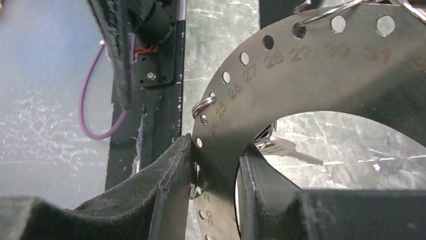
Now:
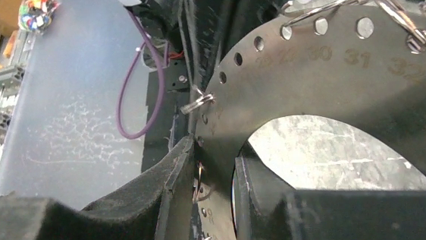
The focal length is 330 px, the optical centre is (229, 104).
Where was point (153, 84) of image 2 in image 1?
[119, 80]
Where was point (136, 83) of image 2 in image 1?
[100, 78]
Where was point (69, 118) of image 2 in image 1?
[24, 115]
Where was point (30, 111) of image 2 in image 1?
out of view
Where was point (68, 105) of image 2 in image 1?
[23, 100]
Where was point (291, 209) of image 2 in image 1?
on the gripper
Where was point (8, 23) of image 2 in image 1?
out of view
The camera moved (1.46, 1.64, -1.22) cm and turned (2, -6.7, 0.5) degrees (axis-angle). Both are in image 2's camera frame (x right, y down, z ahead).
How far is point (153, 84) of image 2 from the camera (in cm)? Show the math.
Match in image 1: (119, 80)
Lens distortion: small
Corrected for the turn = (119, 80) rotated by (-2, 6.7, -0.5) degrees = (160, 93)
Shift in y = 93 - 84 = 9 px, too small to triangulate
Depth by eye: about 57.9 cm
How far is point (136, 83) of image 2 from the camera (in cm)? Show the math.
Match in image 1: (100, 78)
Lens distortion: small
Corrected for the turn = (100, 78) rotated by (-2, 6.7, -0.5) degrees = (143, 91)
Shift in y = 91 - 83 = 8 px, too small to triangulate
Depth by eye: about 59.8 cm
